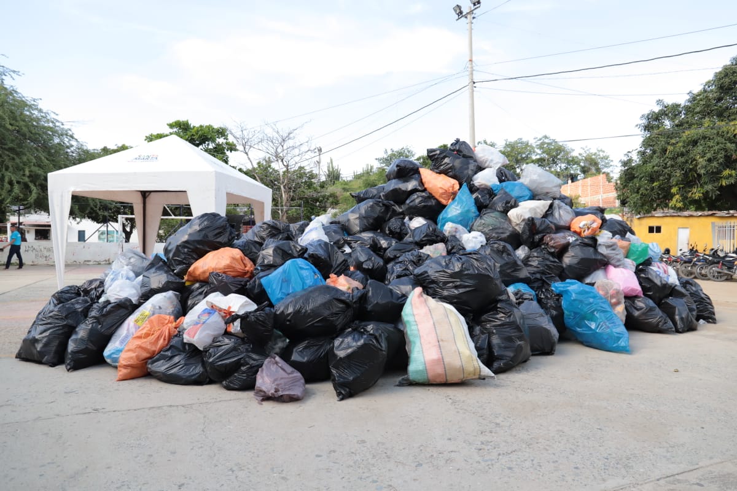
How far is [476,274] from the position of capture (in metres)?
3.62

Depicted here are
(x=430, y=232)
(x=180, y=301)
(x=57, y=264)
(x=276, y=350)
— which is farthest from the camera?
(x=57, y=264)

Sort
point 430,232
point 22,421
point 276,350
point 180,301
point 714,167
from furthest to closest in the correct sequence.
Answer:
point 714,167 → point 430,232 → point 180,301 → point 276,350 → point 22,421

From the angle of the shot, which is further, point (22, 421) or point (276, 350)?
point (276, 350)

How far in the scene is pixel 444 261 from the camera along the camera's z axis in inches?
148

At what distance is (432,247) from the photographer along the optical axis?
4.72 metres

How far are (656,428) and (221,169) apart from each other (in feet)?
24.7

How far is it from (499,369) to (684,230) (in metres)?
14.2

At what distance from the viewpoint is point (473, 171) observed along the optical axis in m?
5.97

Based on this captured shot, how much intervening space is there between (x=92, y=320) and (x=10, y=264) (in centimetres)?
1552

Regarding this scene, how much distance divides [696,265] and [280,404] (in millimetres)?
12158

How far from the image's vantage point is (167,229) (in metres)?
21.6

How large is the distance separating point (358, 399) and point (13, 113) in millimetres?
16630

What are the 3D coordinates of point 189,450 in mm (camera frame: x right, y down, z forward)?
(-875, 1001, 2307)

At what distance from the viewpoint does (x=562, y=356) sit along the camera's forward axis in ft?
13.3

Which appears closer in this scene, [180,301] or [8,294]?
[180,301]

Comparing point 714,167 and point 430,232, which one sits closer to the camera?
point 430,232

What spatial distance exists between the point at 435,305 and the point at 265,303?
51.1 inches

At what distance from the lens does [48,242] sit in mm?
16734

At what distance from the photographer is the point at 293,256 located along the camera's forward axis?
4.18 meters

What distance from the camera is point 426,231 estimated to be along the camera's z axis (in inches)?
195

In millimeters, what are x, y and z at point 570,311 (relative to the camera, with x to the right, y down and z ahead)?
(1858, 608, 4348)

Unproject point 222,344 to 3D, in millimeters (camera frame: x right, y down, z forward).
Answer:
(-1004, 680, 3236)
